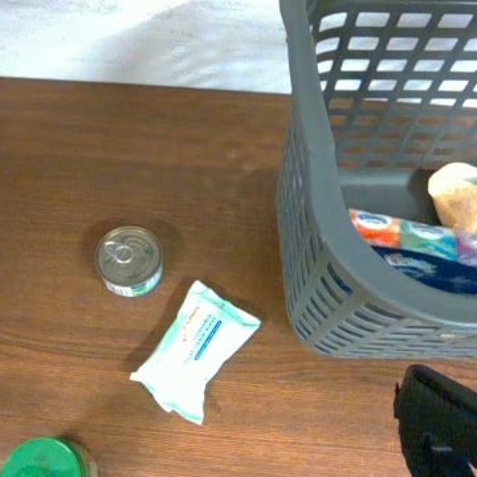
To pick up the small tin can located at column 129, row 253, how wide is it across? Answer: That'd be about 7.4 cm.
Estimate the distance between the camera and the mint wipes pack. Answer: It's roughly 44.9 cm from the lens.
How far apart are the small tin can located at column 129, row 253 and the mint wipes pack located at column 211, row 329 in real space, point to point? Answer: About 12.4 cm.
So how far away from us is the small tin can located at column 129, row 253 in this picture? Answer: I'd estimate 48.5 cm.
